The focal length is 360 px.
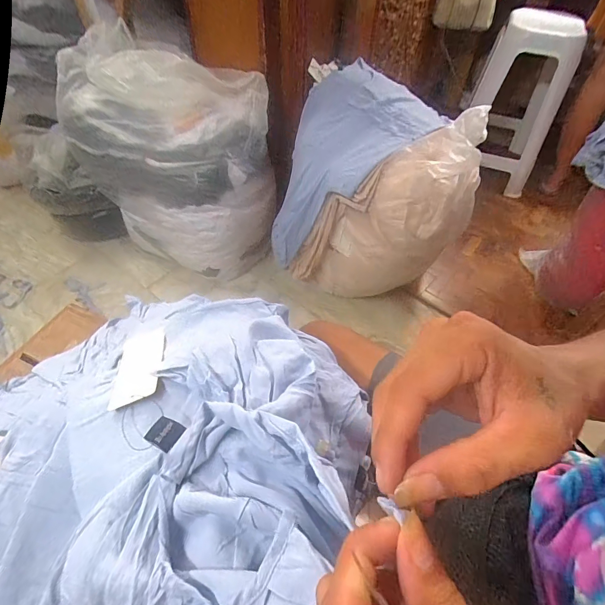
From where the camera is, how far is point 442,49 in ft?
5.16

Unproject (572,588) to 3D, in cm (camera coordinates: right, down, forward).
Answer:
(18.9, 19.9, 25.5)

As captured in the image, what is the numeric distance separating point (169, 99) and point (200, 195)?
0.24 metres

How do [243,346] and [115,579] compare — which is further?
[243,346]

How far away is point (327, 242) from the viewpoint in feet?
3.62

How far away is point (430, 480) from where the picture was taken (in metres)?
0.17

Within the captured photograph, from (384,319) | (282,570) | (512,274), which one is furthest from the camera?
(512,274)

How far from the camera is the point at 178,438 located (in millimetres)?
295

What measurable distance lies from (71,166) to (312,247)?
808 mm

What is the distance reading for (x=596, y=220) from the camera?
39.37 inches

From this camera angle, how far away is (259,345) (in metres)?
0.38

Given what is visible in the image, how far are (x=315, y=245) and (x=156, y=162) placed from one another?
0.51m

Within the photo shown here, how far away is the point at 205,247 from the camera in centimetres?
116.6

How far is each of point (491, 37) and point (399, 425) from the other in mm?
2220

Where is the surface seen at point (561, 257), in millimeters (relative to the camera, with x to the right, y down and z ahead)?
(839, -146, 1183)

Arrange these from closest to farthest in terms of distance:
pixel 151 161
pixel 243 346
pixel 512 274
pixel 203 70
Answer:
pixel 243 346, pixel 203 70, pixel 151 161, pixel 512 274

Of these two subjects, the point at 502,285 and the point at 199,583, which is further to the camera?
the point at 502,285

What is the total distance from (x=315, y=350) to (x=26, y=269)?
131.2 centimetres

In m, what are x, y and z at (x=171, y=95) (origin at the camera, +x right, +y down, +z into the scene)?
(-0.314, -0.497, 0.873)

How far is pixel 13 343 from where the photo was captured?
111.8cm

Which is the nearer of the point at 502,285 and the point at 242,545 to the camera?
the point at 242,545

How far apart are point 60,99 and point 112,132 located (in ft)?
0.52

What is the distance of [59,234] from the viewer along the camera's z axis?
1405 millimetres
